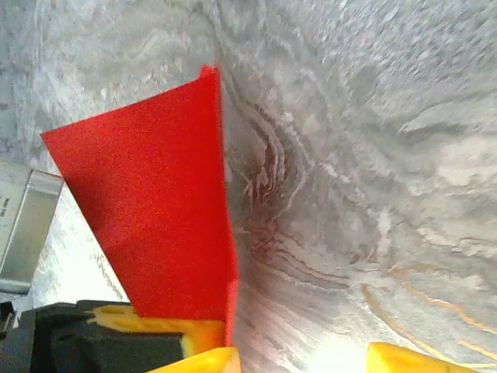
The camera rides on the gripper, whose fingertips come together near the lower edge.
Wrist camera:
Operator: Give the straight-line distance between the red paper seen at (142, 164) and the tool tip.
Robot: 10.2cm.
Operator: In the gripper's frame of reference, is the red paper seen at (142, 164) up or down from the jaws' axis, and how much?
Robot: 3.2cm up.
